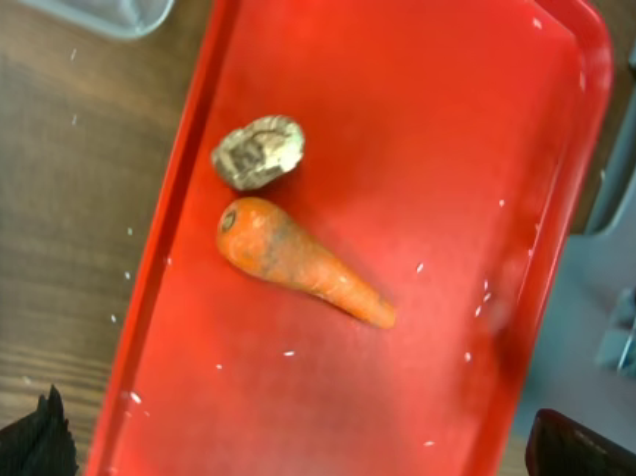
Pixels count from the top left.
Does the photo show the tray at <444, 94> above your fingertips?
Yes.
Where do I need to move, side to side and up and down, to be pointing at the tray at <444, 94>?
9 cm to the right and 4 cm up, roughly.
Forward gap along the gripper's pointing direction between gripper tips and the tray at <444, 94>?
Around 25 cm to go.
